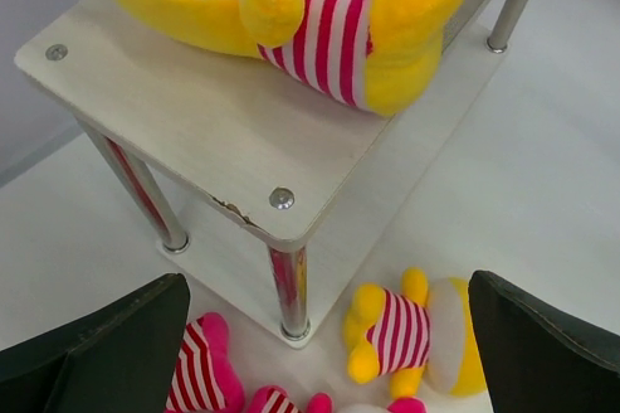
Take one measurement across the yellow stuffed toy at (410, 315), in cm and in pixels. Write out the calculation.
True size ≈ 11.9 cm
Edge pixels: (406, 271), (417, 388)
Size in the image = √((417 - 406)² + (388 - 271)²) = 118 px
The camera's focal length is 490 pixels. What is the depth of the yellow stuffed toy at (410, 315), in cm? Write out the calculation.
Distance from the camera = focal length × true size / size in the image = 490 × 11.9 / 118 = 49.4 cm
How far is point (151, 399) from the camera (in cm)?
12.0
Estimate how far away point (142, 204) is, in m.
0.431
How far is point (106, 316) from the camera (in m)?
0.105
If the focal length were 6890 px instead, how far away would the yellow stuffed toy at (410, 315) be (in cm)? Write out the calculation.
Distance from the camera = focal length × true size / size in the image = 6890 × 11.9 / 118 = 694.8 cm
